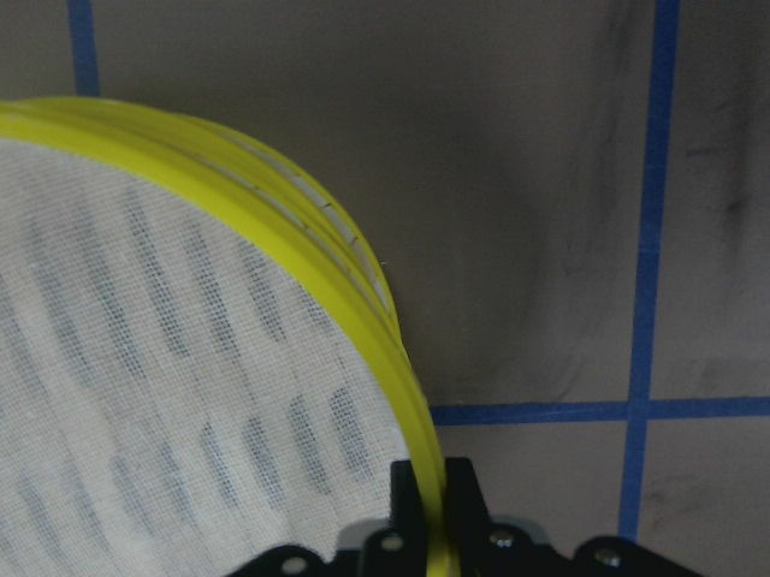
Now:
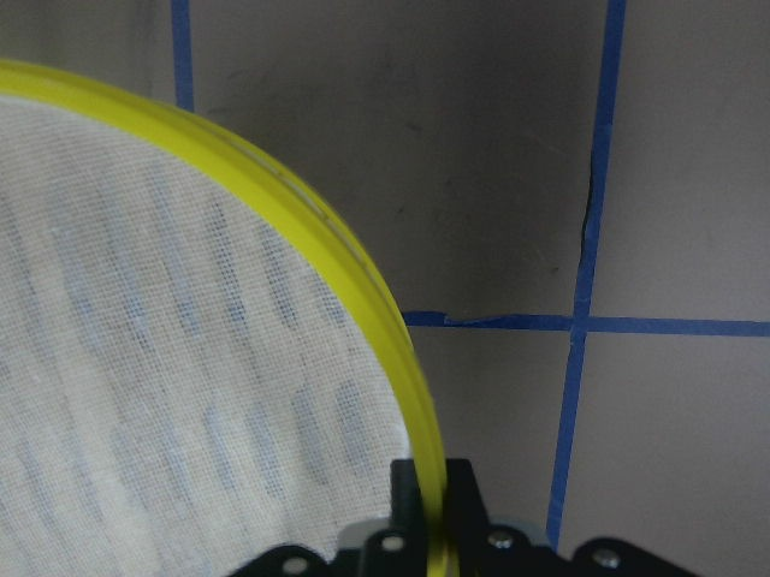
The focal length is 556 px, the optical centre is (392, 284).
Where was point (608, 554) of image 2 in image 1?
on the gripper
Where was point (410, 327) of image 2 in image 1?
out of view
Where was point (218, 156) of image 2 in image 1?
moved
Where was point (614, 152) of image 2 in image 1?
out of view
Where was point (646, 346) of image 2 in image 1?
out of view
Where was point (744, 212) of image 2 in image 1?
out of view
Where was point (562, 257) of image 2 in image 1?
out of view
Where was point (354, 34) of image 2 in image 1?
out of view
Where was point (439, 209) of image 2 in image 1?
out of view
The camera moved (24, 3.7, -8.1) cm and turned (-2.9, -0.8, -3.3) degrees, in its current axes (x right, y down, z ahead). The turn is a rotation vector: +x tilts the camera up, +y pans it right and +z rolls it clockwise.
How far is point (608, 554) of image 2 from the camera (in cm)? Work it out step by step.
Match in image 1: it moves with the camera, so can't triangulate
Depth ≈ 10.4 cm
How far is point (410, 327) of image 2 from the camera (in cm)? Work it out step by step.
Match in image 1: out of view, so can't triangulate
Depth ≈ 34.7 cm
